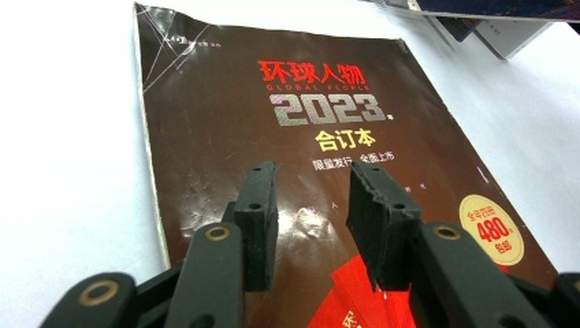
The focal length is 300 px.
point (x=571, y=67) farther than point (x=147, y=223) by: 293 mm.
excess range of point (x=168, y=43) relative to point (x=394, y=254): 88 mm.
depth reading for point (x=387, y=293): 137 mm.
